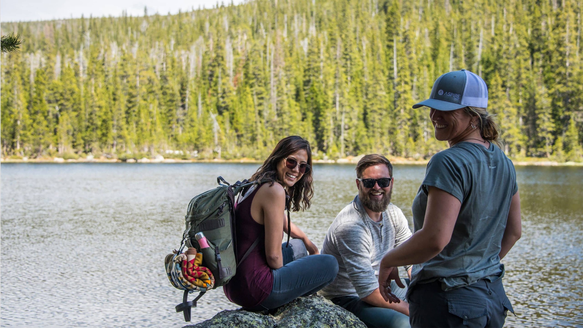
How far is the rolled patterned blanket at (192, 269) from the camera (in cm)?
269.7
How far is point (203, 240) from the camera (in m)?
2.674
